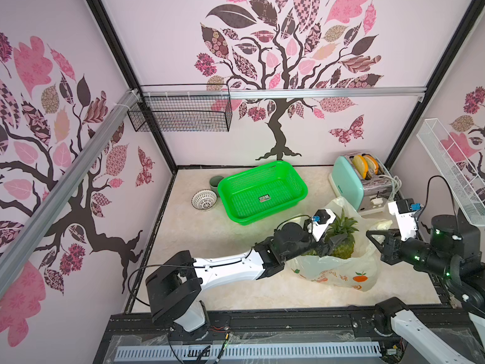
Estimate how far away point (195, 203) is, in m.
1.044
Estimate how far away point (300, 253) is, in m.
0.623
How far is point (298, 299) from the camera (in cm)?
80.5
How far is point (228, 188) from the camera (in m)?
1.093
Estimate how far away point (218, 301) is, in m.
0.804
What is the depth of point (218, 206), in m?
1.063
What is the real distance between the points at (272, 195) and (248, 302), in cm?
48.3
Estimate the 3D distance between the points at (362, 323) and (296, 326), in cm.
21.6
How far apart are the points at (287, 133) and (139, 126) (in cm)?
65.3
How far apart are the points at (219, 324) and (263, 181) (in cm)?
63.6
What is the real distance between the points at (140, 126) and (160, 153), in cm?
26.0
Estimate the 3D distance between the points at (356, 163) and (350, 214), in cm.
33.5
